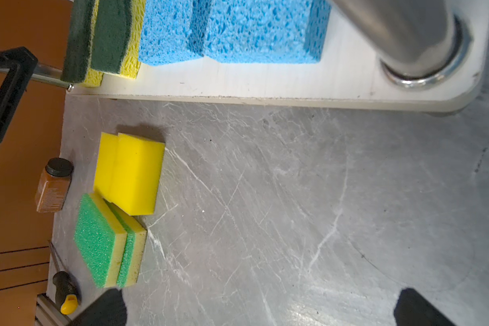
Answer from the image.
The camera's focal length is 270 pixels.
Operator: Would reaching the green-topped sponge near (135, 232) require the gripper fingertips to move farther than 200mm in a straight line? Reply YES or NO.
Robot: YES
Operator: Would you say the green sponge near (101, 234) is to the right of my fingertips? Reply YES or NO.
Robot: NO
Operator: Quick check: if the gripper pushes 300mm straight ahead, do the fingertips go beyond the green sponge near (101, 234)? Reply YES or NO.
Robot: YES
